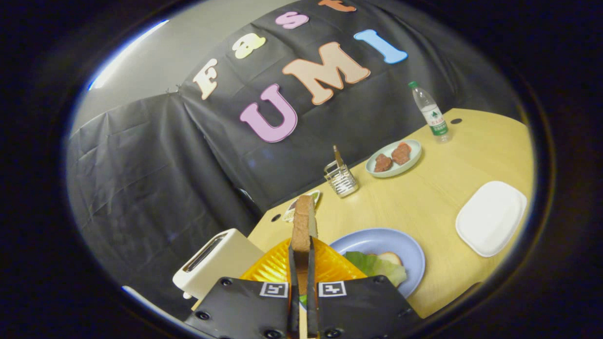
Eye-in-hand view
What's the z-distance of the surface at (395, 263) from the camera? 6.1 inches
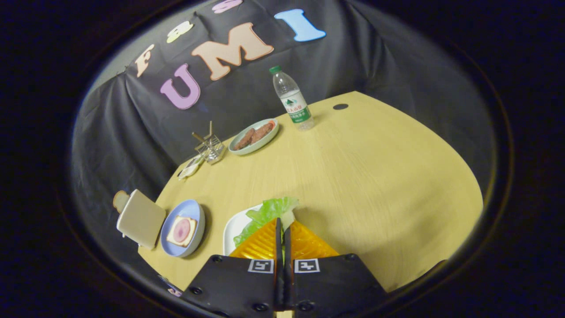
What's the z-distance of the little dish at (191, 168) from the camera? 23.5 inches
